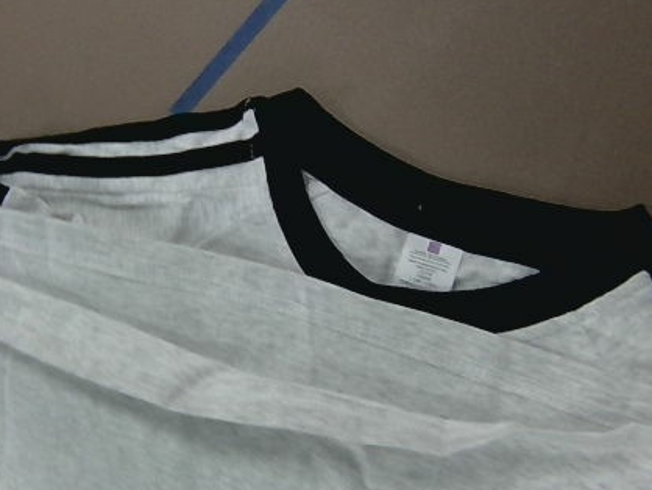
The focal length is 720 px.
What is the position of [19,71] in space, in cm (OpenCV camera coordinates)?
(-17.1, -9.8, 39.4)

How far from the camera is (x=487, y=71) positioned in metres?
0.332

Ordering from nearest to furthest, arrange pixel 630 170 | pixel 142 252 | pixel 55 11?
pixel 630 170 < pixel 142 252 < pixel 55 11

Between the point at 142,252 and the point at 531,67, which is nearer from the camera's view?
the point at 531,67

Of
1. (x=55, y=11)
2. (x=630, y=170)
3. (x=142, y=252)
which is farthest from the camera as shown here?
(x=55, y=11)

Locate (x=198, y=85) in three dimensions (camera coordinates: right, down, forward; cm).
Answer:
(-6.5, -8.1, 36.4)

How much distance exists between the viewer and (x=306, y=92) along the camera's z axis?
35.0 cm

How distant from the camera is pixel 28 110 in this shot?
15.41 inches

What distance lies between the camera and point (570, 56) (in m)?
0.324

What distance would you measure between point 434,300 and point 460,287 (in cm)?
1.3

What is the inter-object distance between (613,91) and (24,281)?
0.302m

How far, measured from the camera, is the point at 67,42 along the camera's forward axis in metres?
0.385

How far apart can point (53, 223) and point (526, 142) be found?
0.240m

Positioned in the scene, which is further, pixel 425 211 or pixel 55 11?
pixel 55 11

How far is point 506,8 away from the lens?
1.088 feet

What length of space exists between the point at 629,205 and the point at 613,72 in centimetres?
5.7

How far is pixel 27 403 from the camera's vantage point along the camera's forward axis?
1.222ft

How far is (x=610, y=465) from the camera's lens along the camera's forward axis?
301mm

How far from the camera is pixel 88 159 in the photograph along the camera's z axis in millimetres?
374

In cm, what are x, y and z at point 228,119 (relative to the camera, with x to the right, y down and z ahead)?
(-4.9, -6.2, 35.7)

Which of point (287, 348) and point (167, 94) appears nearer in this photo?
point (287, 348)

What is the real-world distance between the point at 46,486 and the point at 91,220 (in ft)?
0.465

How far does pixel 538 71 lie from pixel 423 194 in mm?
72
